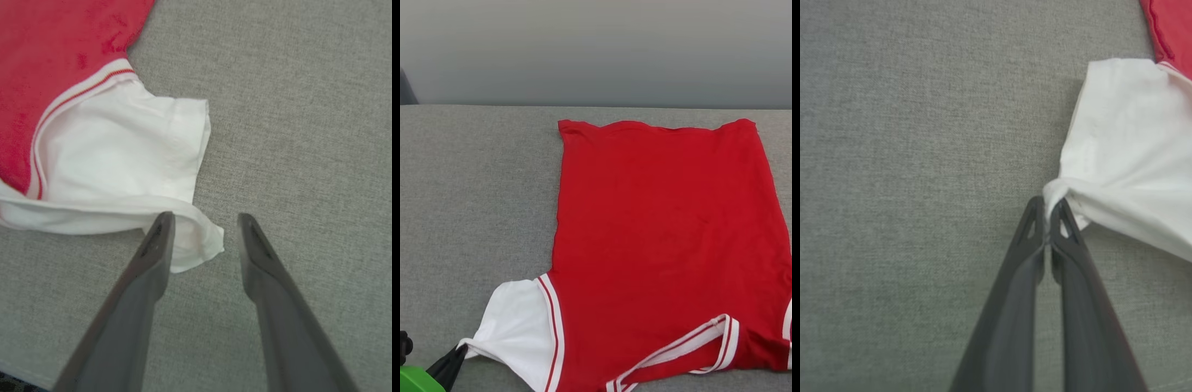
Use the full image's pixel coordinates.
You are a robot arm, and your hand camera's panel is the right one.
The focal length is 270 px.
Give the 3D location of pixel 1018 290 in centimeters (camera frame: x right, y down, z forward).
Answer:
(0.5, 2.3, 6.6)

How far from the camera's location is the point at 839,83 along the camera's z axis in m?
0.134

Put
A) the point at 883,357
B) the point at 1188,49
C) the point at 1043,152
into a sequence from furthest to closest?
the point at 1188,49 > the point at 1043,152 > the point at 883,357

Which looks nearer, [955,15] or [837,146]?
[837,146]

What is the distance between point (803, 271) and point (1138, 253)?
15.1 cm

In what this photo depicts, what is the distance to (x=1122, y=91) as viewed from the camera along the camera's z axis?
0.437 ft

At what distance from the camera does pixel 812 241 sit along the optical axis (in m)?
0.117

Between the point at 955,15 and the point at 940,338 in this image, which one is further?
the point at 955,15

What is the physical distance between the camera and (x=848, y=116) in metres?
0.130

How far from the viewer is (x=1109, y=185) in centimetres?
12.4

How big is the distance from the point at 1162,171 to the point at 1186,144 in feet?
0.079

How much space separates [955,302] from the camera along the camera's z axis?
0.389 ft

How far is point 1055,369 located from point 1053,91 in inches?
5.59

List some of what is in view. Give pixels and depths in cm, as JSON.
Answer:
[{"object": "white sleeve", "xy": [1142, 158], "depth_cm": 13.0}]

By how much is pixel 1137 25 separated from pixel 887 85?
17.4 cm

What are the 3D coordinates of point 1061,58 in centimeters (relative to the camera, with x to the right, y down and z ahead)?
(3.9, -8.4, 15.5)

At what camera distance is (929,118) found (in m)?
0.134

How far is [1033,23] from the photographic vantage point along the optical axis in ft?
0.527
